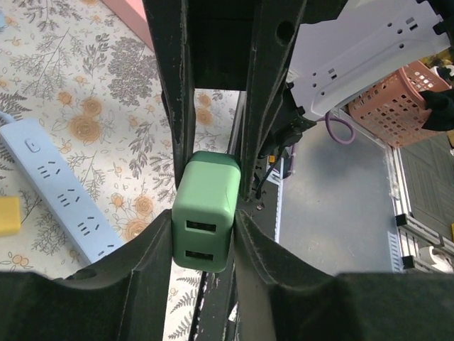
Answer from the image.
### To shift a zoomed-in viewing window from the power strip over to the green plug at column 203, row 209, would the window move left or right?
right

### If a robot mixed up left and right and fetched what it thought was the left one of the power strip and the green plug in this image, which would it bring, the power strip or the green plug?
the green plug

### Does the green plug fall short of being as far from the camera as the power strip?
yes

